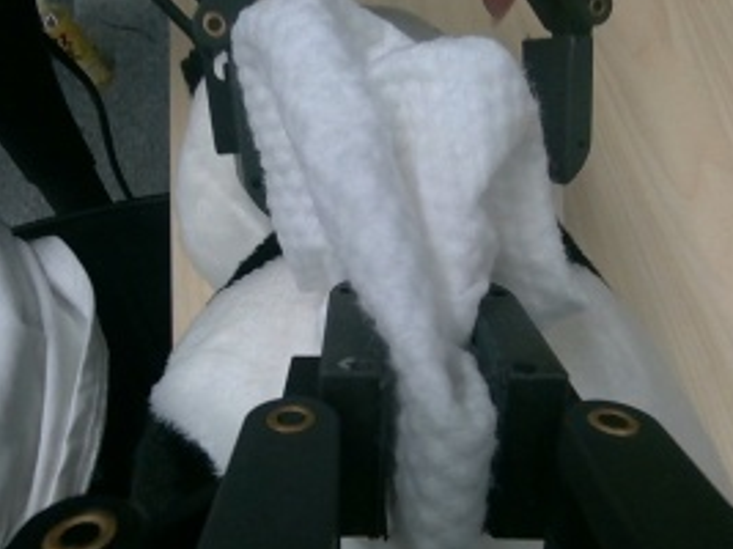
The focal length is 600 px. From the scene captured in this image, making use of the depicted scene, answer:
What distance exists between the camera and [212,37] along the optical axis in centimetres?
14.2

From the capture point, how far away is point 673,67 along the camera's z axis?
0.289 m

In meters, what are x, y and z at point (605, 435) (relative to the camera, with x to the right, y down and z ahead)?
(0.027, 0.018, 0.067)

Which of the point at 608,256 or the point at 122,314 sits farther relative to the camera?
the point at 122,314

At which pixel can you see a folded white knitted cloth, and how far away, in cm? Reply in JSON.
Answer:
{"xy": [393, 199], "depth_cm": 8.5}

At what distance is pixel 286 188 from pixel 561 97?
103 mm

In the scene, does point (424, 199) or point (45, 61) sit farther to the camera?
point (45, 61)

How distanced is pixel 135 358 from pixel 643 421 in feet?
1.133

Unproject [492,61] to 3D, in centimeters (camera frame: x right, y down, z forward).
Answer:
(1.9, -3.1, 8.8)

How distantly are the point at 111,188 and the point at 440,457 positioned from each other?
1.145m

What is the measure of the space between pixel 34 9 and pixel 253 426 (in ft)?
1.403

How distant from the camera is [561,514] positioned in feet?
0.224

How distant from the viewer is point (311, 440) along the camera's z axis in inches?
2.54

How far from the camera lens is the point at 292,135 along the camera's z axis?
9.0cm

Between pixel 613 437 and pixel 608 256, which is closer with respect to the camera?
pixel 613 437

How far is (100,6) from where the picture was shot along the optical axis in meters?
1.301

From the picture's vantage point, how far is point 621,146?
0.903 ft

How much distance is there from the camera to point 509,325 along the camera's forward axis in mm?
87
